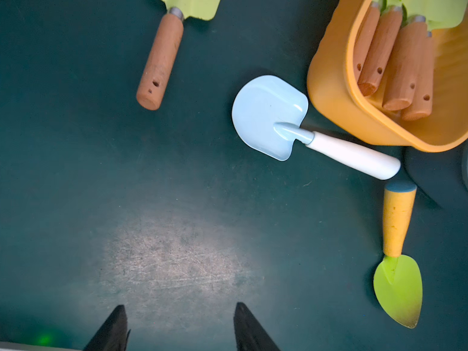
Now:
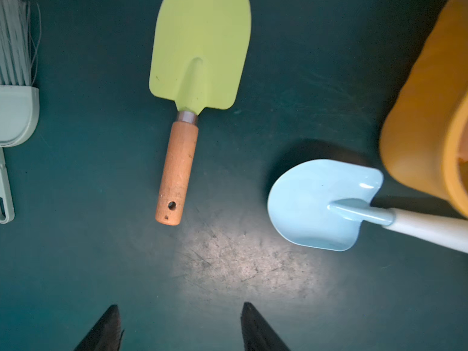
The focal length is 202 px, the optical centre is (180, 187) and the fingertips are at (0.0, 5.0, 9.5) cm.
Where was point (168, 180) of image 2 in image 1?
[155, 59]
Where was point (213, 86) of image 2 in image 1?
out of view
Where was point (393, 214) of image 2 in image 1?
[314, 134]
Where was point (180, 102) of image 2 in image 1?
[170, 3]
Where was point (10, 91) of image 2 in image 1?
out of view
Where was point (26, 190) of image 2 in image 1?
out of view
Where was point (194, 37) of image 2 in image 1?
out of view
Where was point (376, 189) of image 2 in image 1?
[303, 113]
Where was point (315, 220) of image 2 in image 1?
[264, 132]
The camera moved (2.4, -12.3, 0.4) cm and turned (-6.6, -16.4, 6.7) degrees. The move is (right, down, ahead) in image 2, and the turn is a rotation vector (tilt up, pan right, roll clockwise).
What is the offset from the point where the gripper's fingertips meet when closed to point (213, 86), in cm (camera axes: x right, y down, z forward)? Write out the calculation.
Same point in image 1: out of view, so can't triangulate
Estimated depth ~ 16.5 cm
Right of the camera ~ 2.7 cm
Down from the camera ~ -7.8 cm
Offset = (right, down, depth) - fingertips = (2.7, -7.8, 16.5) - (0.0, 5.0, 9.5) = (2.7, -12.8, 7.0) cm
Between the fingers? no
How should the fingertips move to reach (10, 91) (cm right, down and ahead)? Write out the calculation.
Same point in image 1: out of view, so can't triangulate
Estimated depth ~ 18.9 cm
Right of the camera ~ -15.9 cm
Down from the camera ~ -8.4 cm
Offset = (right, down, depth) - fingertips = (-15.9, -8.4, 18.9) - (0.0, 5.0, 9.5) = (-15.9, -13.4, 9.4) cm
Between the fingers? no
